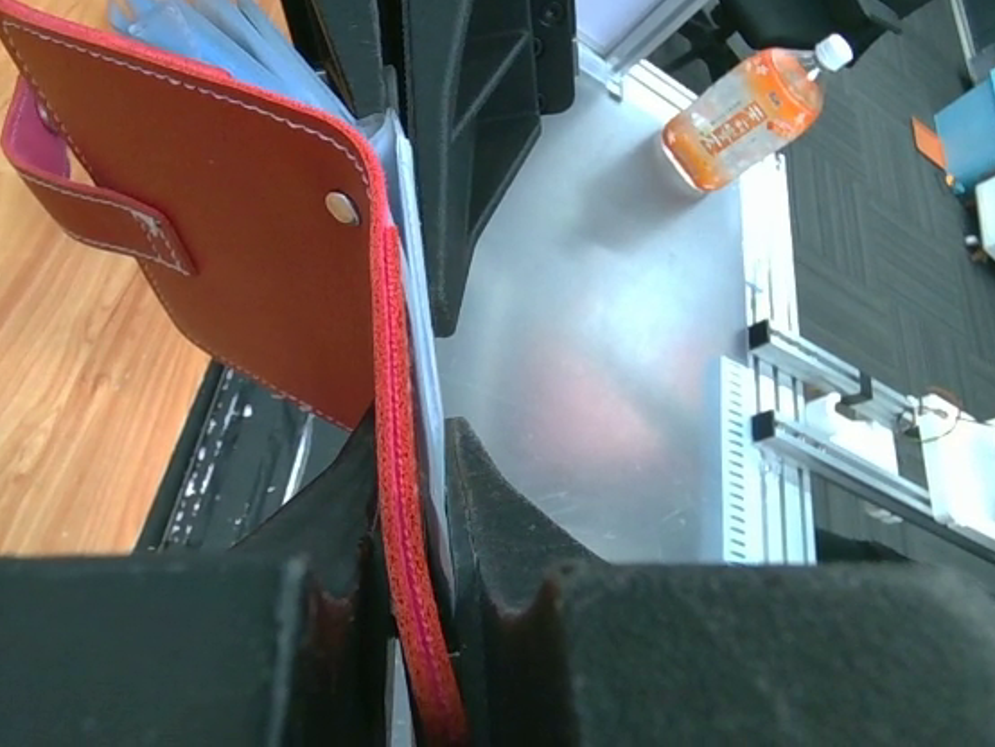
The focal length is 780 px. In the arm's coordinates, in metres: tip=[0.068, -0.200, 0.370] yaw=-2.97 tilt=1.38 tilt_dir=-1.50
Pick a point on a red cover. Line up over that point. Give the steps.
Red cover: pixel (212, 158)
Where the gripper would land: (127, 617)
Gap right in the image: about -0.051 m (measured parallel to the ground, though from here the point appears right of the landing spot)
Gap up in the image: about 0.030 m
Image right, in the arm's axes = (cos(yaw), sin(yaw)) = (cos(-2.97), sin(-2.97)) = (-0.985, -0.171)
Image up, in the arm's axes = (-sin(yaw), cos(yaw)) = (0.171, -0.985)
Move = gap right * image right + gap up * image up = -0.051 * (-0.985, -0.171) + 0.030 * (0.171, -0.985) = (0.055, -0.021) m
New position = tip + move = (0.068, -0.200) + (0.055, -0.021) = (0.123, -0.221) m
Length of the move = sqrt(0.055^2 + (-0.021)^2) = 0.059 m
Already lined up (within 0.02 m)? 0.059 >= 0.02, so no
